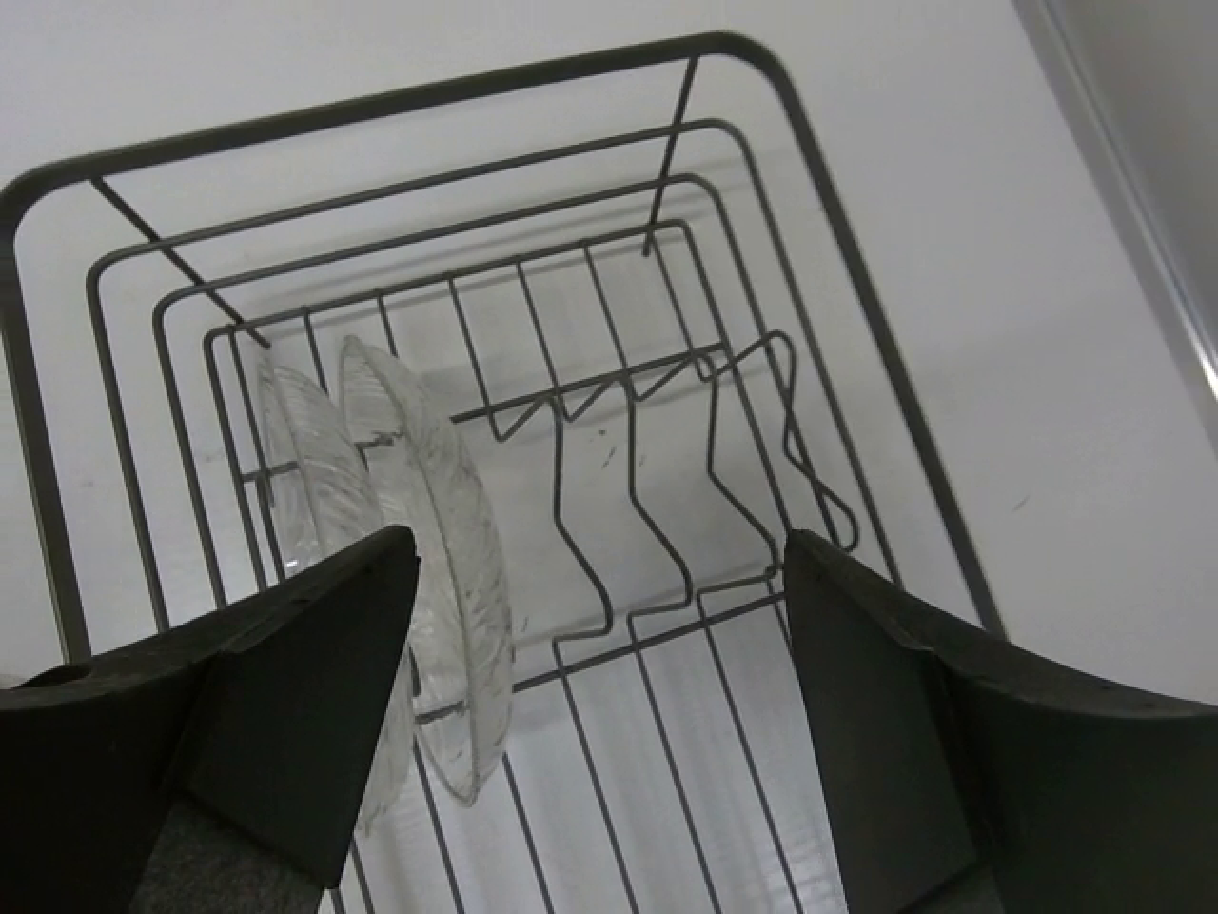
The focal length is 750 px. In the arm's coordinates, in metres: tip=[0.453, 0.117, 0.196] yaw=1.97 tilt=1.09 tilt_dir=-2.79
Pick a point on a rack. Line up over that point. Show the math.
Rack: pixel (708, 395)
Spot straight below the gripper: (580, 583)
Offset right in the picture ≈ 0.057 m
Offset up in the picture ≈ 0.084 m
Picture right, in the arm's axes = (cos(yaw), sin(yaw)) = (cos(1.97), sin(1.97)) = (-0.389, 0.921)
Picture up, in the arm's axes = (-sin(yaw), cos(yaw)) = (-0.921, -0.389)
Move = offset right · picture right + offset up · picture up = 0.057 · (-0.389, 0.921) + 0.084 · (-0.921, -0.389) = (-0.100, 0.020) m
New position = tip + move = (0.453, 0.117) + (-0.100, 0.020) = (0.353, 0.137) m
Length of the move = √((-0.100)² + 0.020²) = 0.102 m
Already lined up (within 0.02 m)? 0.102 ≥ 0.02, so no
